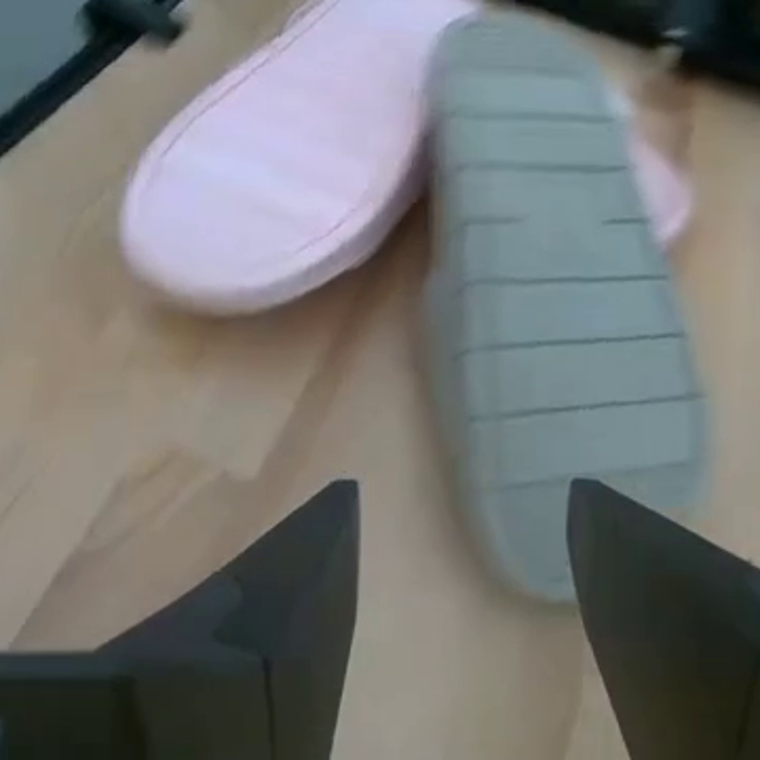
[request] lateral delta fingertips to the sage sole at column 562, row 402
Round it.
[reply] right by 5 cm
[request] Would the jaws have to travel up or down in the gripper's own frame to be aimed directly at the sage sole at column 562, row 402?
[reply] down
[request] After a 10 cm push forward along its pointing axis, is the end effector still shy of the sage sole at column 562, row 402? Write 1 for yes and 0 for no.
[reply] 1
